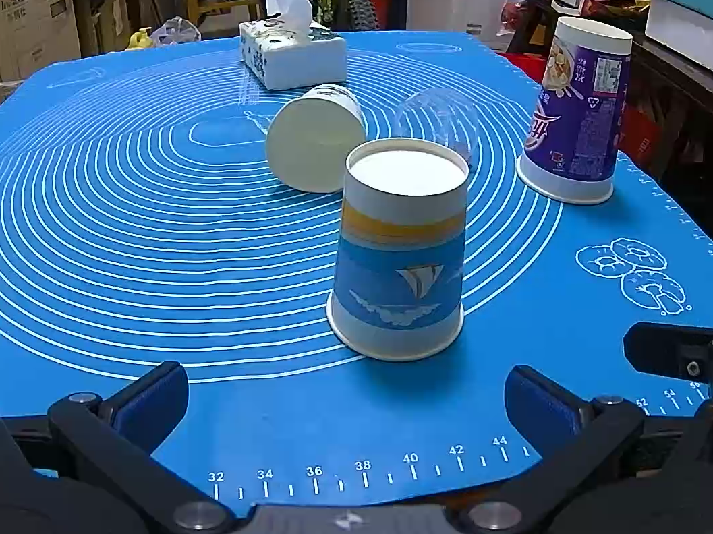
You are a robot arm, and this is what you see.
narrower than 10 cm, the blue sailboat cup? Yes.
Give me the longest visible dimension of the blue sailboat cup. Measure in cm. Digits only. 10.1
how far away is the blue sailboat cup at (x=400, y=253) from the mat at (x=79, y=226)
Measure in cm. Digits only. 23.3
